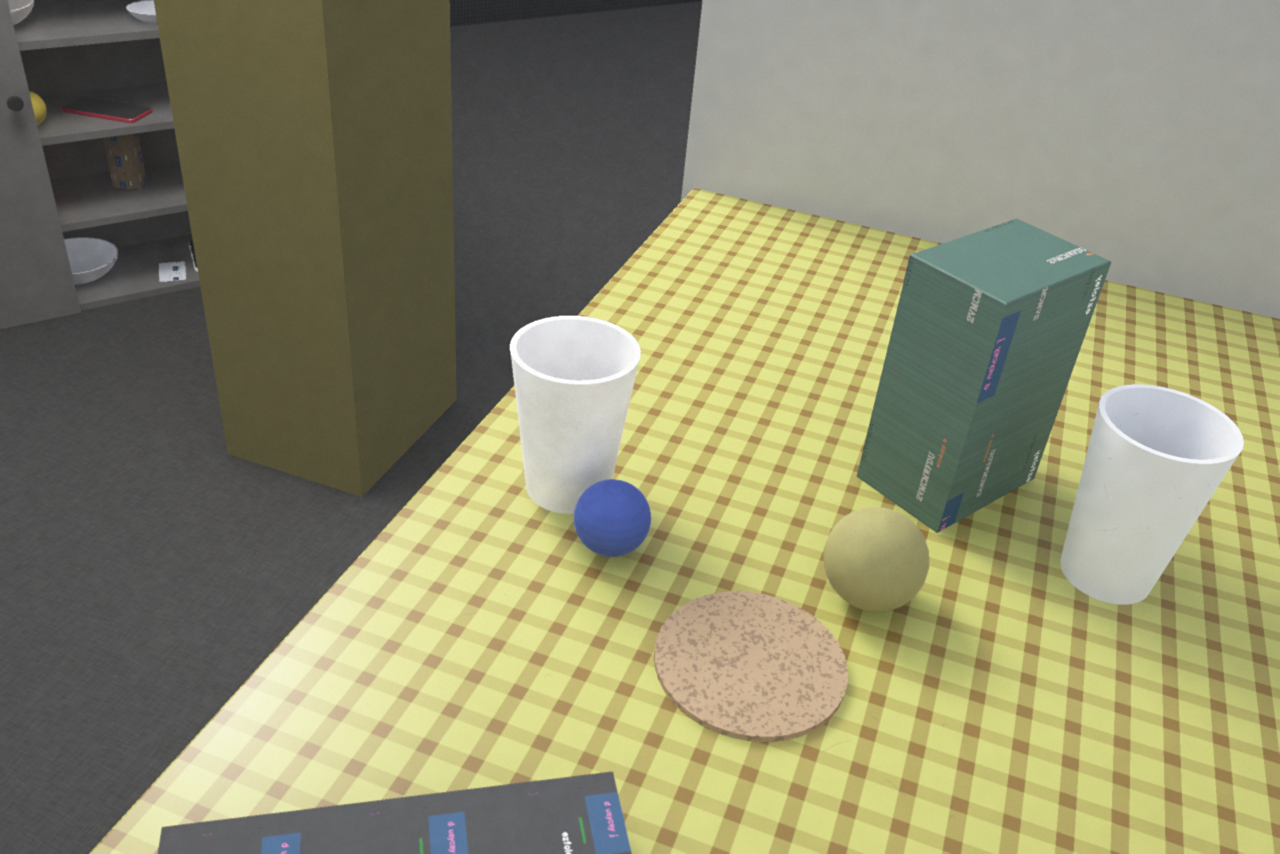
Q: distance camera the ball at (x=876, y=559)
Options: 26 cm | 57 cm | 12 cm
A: 57 cm
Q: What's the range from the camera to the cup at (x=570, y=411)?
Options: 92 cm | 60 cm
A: 60 cm
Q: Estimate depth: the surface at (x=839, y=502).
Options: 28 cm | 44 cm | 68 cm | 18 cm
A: 68 cm
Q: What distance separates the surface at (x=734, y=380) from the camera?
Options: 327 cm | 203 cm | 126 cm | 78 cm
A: 78 cm
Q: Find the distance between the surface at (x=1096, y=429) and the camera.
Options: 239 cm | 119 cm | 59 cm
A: 59 cm
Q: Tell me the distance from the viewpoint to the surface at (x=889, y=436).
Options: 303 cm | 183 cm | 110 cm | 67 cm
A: 67 cm
